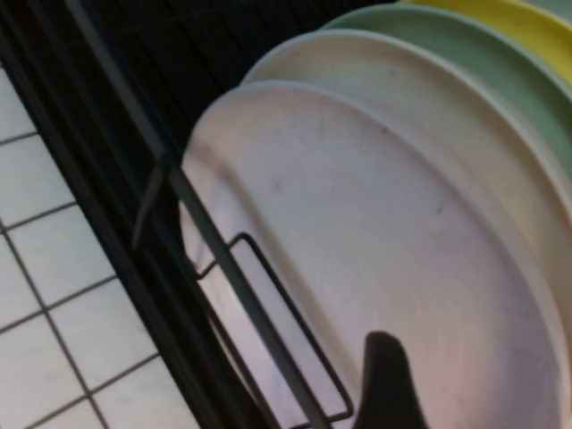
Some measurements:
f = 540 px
**Question:** What is the direct line distance between the spot at [49, 88] and the spot at [30, 341], in mm? No need to be exact.
**Answer:** 152 mm

**Question:** How far does the spot at [72, 354] lie from the point of view of this shot, in mm? No need to be exact.
**Answer:** 289 mm

**Question:** Depth estimate for the spot at [30, 341], please. [mm] No need to be exact.
**Answer:** 284 mm

**Question:** From the camera, how far is the spot at [248, 268], in mm? No need to be exact.
**Answer:** 276 mm

**Question:** What's the z-distance of the spot at [88, 58] from the camera, in mm? No need to be exact.
**Answer:** 355 mm

**Question:** I want to know how far the spot at [49, 88] is from the camera. [mm] No need to be exact.
**Answer:** 332 mm

